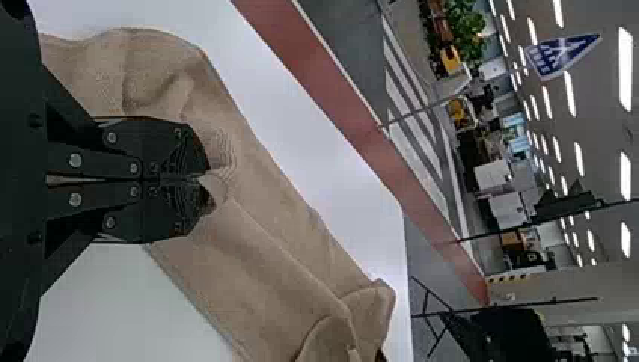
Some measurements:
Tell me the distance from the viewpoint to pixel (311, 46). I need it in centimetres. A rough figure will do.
~287 centimetres.
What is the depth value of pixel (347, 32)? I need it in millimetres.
~3905 millimetres.
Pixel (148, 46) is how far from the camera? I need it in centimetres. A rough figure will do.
~34 centimetres.
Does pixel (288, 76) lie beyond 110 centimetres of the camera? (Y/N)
N.
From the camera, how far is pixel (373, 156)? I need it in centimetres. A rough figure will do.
~334 centimetres.
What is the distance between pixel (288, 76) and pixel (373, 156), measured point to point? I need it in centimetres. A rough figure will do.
~280 centimetres.
